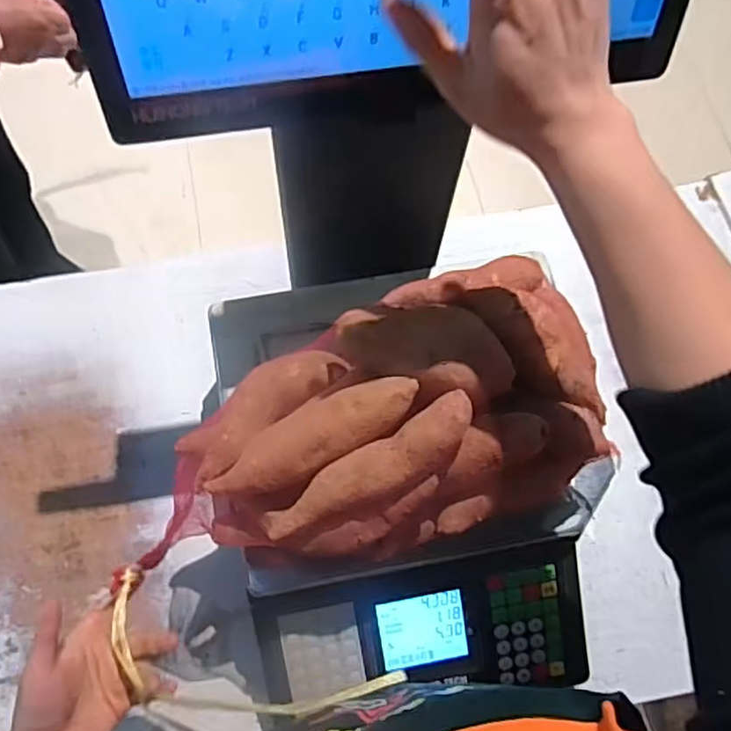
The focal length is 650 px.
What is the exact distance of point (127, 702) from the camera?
511 millimetres

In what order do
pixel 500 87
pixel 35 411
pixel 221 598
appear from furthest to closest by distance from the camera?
pixel 35 411, pixel 221 598, pixel 500 87

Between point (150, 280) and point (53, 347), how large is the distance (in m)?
0.14

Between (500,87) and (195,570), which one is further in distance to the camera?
(195,570)

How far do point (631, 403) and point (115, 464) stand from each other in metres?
0.58

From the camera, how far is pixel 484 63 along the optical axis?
0.35 m

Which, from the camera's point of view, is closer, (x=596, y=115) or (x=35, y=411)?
(x=596, y=115)

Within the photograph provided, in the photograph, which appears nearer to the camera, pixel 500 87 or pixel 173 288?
pixel 500 87

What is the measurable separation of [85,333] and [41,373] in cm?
7.1

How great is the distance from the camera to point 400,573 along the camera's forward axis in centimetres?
58.4

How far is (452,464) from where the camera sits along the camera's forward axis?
490 millimetres

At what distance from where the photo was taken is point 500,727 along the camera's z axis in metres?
0.32

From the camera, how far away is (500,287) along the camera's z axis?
0.51m

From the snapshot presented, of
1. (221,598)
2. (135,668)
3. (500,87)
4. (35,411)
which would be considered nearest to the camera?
(500,87)

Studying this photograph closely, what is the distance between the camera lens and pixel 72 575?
2.262 feet

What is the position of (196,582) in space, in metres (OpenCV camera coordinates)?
(-0.189, 0.246, 0.696)

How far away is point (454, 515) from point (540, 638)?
0.20 meters

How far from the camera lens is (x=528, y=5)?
1.092 ft

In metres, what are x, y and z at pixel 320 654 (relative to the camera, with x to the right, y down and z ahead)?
(-0.043, 0.275, 0.582)

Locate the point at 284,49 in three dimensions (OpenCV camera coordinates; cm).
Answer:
(-5.1, -18.9, 42.1)

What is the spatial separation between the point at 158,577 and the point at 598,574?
48.9 centimetres

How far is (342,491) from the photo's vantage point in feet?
1.53

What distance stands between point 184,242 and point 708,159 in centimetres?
168.5
